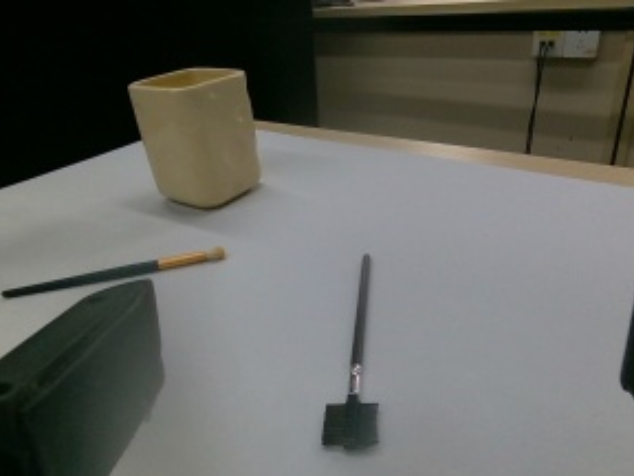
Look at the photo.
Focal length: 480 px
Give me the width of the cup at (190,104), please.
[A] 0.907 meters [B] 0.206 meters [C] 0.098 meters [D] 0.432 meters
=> C
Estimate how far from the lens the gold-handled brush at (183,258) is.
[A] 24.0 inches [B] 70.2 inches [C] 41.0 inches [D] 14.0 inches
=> D
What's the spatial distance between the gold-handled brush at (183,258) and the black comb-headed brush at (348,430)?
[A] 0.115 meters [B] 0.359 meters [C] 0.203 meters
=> C
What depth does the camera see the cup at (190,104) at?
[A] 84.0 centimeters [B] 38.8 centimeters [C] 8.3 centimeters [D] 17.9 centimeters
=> B
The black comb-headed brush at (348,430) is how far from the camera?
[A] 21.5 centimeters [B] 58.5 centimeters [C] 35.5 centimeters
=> A
